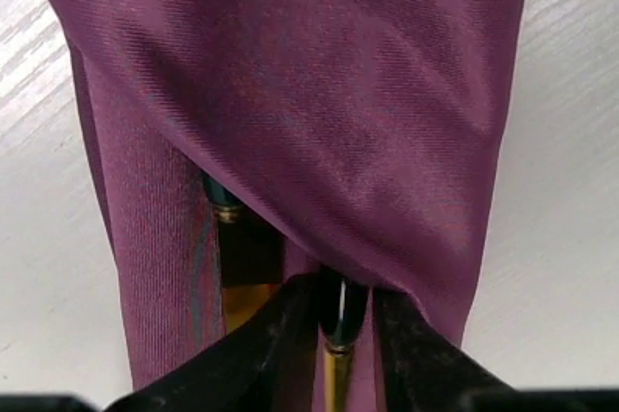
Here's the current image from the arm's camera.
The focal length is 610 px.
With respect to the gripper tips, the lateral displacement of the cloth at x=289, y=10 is 0.3 in left.
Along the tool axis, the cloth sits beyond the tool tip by 0.5 in.
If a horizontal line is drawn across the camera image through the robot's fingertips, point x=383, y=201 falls above it.
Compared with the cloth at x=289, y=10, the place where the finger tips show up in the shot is lower.
